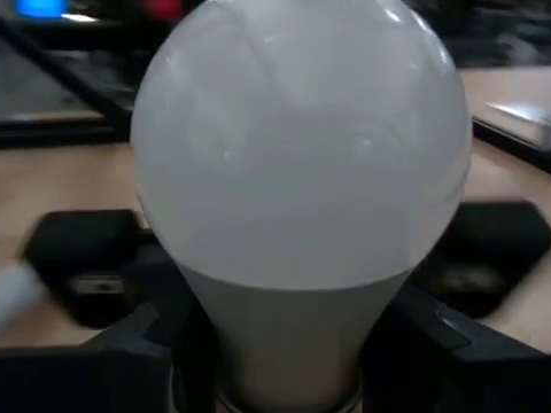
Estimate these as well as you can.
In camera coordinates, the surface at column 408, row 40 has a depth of 0.058 m.
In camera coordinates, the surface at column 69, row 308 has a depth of 0.136 m.
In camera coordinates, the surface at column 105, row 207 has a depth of 0.367 m.
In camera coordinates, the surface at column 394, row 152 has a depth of 0.054 m.
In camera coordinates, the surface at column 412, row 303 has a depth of 0.078 m.
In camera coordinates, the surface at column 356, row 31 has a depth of 0.056 m.
